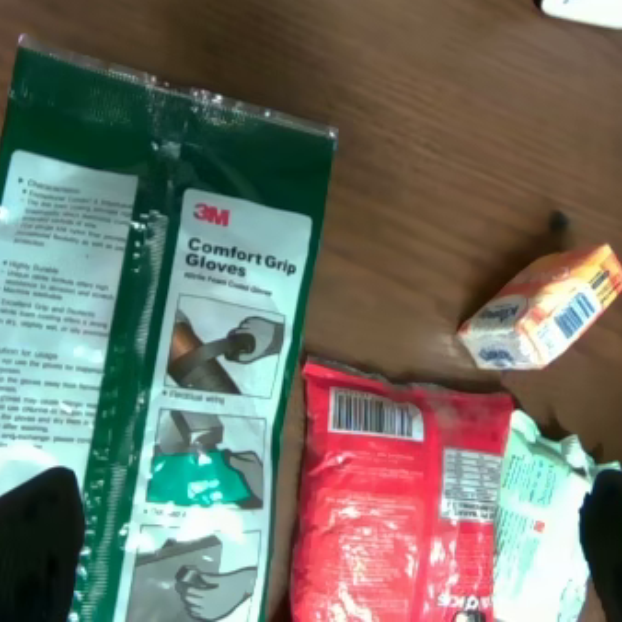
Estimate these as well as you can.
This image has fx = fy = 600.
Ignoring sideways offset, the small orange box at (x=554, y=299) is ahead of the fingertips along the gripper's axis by 0.180 meters.
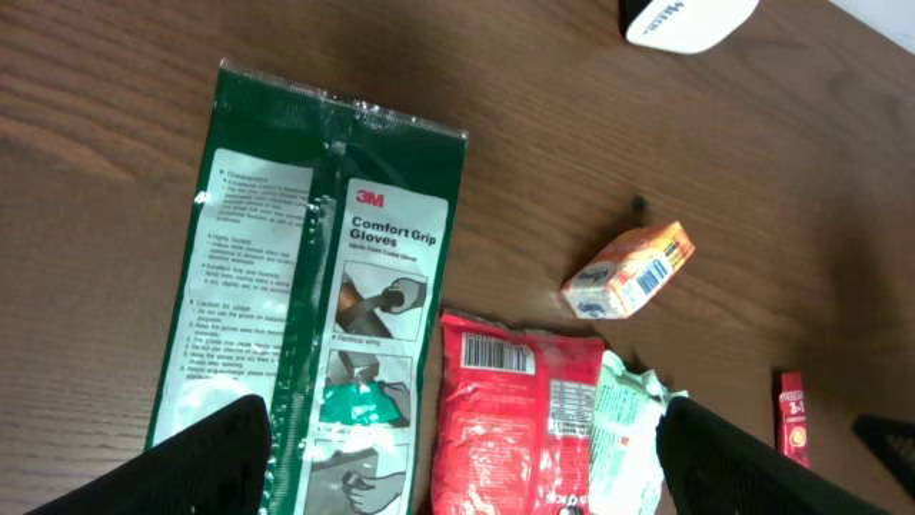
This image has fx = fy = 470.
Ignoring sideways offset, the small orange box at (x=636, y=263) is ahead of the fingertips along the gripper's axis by 0.180 meters.
